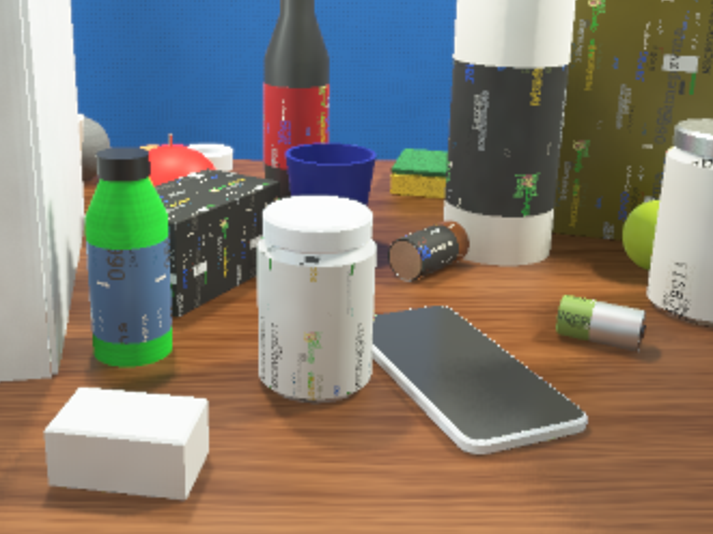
I need the actual distance from the battery at (x=602, y=321) to the phone at (x=470, y=382), not the on-screen one. In inches, please. Just the number.
4.3
Along the viewing direction, how far away is the battery at (x=602, y=321), in inches? Just the number.
21.4
What's the distance to point (x=311, y=65) from the camera position, in inches? Just the number.
29.5
What's the z-distance of the phone at (x=470, y=382) from the camera, in inches? Just the number.
19.2
Find how much deeper point (x=246, y=212) is than point (x=438, y=367) in this image. In inches, please. Just the number.
4.4
Please estimate how far the block at (x=128, y=442) lies from the bottle at (x=128, y=261). In inches, please. Just the number.
5.2
If you stretched a string from point (x=143, y=483) straight to point (x=246, y=212), how long would it be, in inches? Just the number.
10.4
